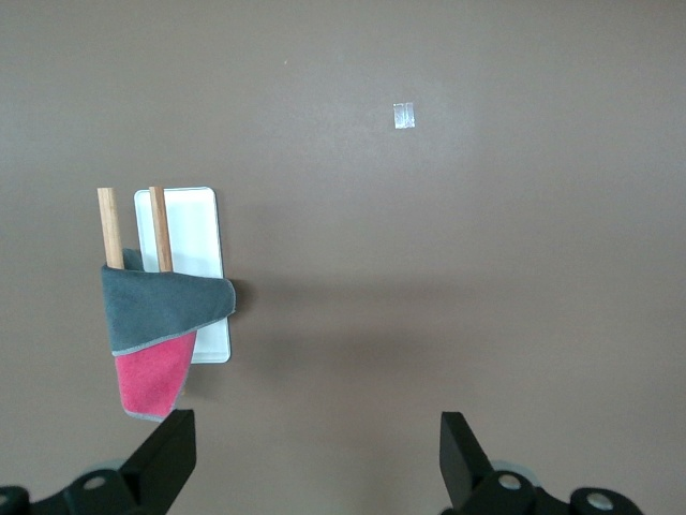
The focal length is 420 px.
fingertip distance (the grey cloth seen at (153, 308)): 34.3 centimetres.
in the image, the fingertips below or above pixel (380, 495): Above.
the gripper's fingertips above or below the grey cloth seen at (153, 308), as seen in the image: Below.
